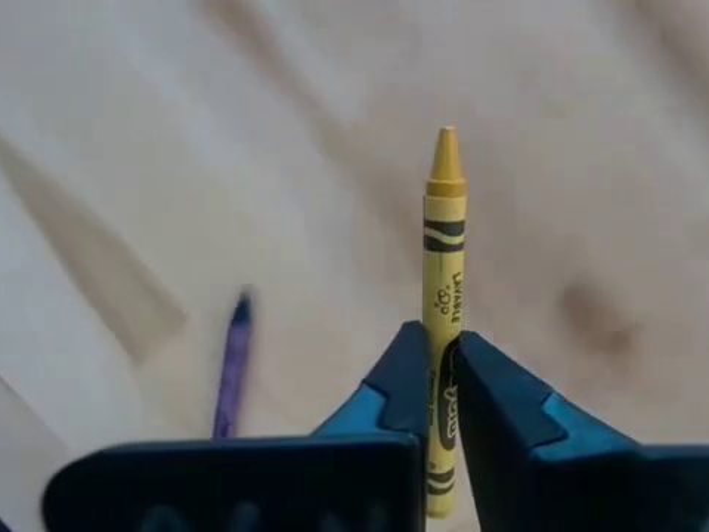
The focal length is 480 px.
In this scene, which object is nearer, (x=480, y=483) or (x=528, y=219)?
(x=480, y=483)

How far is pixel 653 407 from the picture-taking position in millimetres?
158

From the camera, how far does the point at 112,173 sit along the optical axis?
183mm

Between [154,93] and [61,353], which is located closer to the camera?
[154,93]

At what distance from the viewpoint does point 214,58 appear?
6.56 inches

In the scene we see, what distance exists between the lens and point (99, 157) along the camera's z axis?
0.182 meters

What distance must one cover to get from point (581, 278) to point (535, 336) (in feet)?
0.083

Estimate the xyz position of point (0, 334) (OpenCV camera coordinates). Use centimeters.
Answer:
(-14.1, 2.8, 20.6)

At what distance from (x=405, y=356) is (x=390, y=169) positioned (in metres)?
0.089

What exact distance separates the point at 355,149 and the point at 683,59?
0.107 metres

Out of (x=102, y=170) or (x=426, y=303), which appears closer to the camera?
(x=426, y=303)

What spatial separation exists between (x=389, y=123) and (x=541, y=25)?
0.184 feet

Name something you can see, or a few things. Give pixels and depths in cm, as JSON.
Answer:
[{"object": "yellow crayon", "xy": [442, 253], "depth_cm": 9.5}]

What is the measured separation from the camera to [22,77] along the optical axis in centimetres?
18.2

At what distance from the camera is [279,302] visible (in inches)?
7.04

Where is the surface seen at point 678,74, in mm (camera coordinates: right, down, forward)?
(100, -60, 138)

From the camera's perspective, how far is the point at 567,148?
148 millimetres

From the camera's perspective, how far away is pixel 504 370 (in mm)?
81
